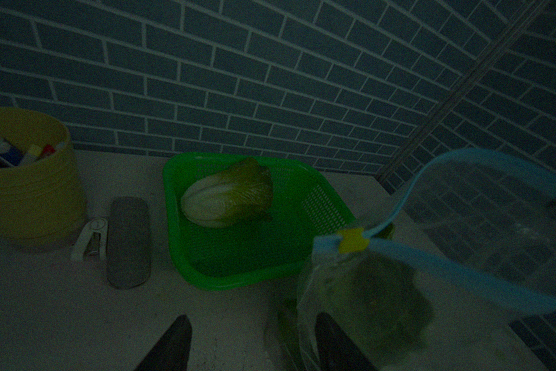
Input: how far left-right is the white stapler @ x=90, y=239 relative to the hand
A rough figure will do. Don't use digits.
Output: left twenty-five centimetres
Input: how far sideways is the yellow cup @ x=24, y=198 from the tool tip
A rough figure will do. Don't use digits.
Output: left twenty-six centimetres
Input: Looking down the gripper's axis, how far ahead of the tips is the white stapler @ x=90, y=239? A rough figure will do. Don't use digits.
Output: twenty centimetres
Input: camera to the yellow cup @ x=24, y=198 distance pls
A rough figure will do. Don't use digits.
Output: twenty-three centimetres
